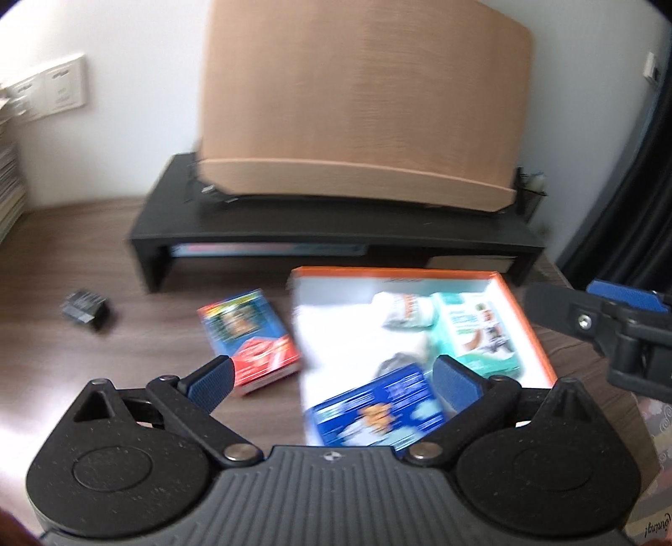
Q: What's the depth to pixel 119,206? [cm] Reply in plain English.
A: It's 39.0 cm away.
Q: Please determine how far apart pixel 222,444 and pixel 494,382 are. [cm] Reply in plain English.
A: Estimated: 8.5 cm.
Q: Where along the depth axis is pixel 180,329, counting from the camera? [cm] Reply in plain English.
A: It's 27.0 cm away.
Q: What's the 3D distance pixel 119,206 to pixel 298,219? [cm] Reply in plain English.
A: Just about 31.9 cm.
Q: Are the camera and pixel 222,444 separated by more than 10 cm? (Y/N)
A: N
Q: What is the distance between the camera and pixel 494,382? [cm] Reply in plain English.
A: That's 9.1 cm.
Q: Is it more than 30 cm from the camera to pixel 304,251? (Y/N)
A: Y
